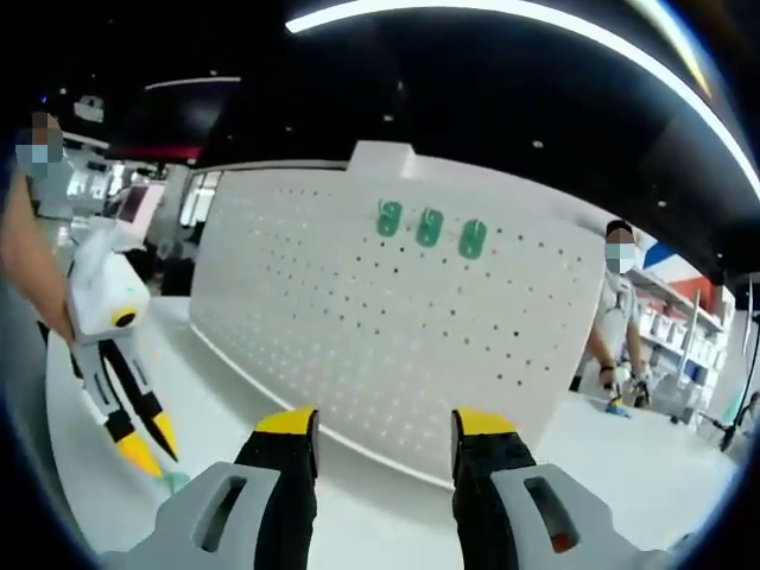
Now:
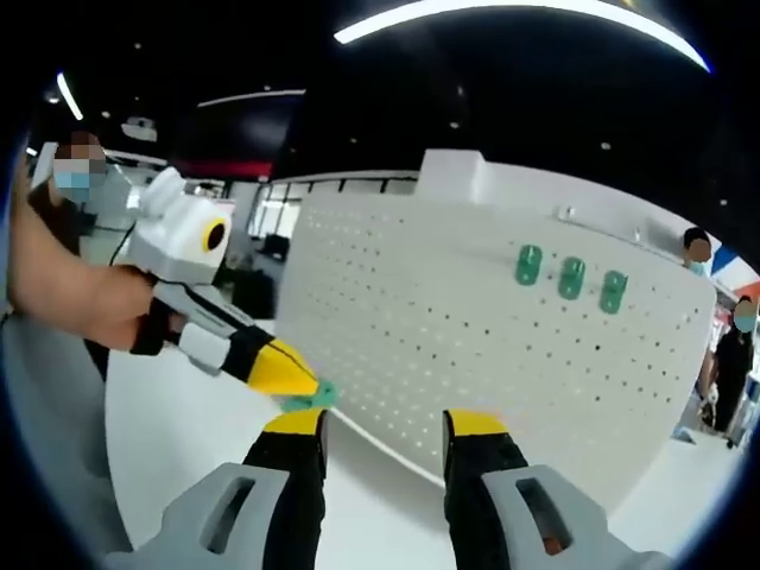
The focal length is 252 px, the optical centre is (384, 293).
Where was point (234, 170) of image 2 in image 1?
[170, 153]
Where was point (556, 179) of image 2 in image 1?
[485, 174]
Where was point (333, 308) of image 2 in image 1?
[238, 271]
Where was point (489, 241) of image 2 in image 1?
[361, 203]
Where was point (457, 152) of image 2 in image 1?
[389, 144]
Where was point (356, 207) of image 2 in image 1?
[262, 182]
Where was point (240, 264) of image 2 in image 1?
[170, 252]
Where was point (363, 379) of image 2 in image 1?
[261, 333]
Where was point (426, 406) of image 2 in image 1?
[311, 352]
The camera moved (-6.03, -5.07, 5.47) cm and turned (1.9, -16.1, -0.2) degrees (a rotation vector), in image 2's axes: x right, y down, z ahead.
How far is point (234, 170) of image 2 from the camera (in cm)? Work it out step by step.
Same point in image 1: (170, 153)
Lens distortion: too large to triangulate
Estimated depth ≈ 63.1 cm
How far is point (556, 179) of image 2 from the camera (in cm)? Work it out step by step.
Same point in image 1: (485, 174)
Lens distortion: too large to triangulate
Estimated depth ≈ 209.1 cm
